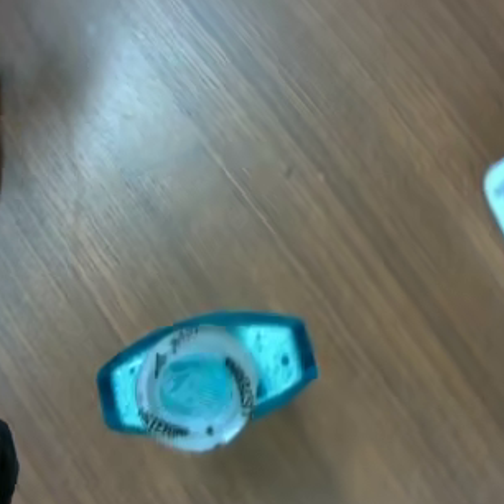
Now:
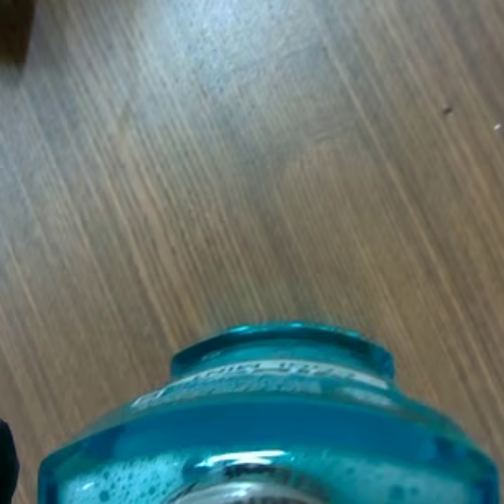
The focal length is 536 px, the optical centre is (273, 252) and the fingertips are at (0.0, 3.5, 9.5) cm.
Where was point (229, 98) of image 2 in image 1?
[146, 186]
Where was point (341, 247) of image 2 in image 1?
[238, 271]
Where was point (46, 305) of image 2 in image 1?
[41, 349]
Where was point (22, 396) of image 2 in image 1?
[33, 417]
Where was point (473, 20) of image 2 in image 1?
[294, 114]
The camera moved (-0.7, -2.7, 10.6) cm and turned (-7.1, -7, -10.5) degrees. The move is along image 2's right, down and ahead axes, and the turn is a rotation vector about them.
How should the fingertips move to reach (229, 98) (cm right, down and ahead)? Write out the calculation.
Same point in image 1: (146, 186)
Lens distortion: small
Corrected for the turn = (146, 186) rotated by (7.1, 7, 10.5) degrees = (231, 103)
Parallax in y = 103 − 98 = 5 px, too small to triangulate
Depth ≈ 21.4 cm
Right of the camera = (x − centre x) × depth ÷ focal length = (229 − 273) × 21.4 ÷ 536 = -1.8 cm
Down from the camera = (y − centre y) × depth ÷ focal length = (98 − 252) × 21.4 ÷ 536 = -6.1 cm
Offset = (right, down, depth) − fingertips = (-1.8, -6.1, 21.4) − (0.0, 3.5, 9.5) = (-1.8, -9.6, 11.9) cm
Between the fingers? no
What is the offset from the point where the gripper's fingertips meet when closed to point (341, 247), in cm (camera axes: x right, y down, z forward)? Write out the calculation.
Same point in image 1: (238, 271)
Lens distortion: small
Corrected for the turn = (238, 271) rotated by (7.1, 7, 10.5) degrees = (306, 204)
Parallax in y = 204 − 247 = -43 px
Pixels from centre = 204 − 252 = -48 px
Depth = (focal length × move down − pixels from centre × move ahead) ÷ parallax = (536 × (-2.7) − (-48) × 10.6) ÷ (-43) = (-1447.2 − (-508.8)) ÷ (-43) = -938.4 ÷ (-43) = 21.8 cm
Right of the camera = (x − centre x) × depth ÷ focal length = (341 − 273) × 21.8 ÷ 536 = 2.8 cm
Down from the camera = (y − centre y) × depth ÷ focal length = (247 − 252) × 21.8 ÷ 536 = -0.2 cm
Offset = (right, down, depth) − fingertips = (2.8, -0.2, 21.8) − (0.0, 3.5, 9.5) = (2.8, -3.7, 12.3) cm
Between the fingers? no
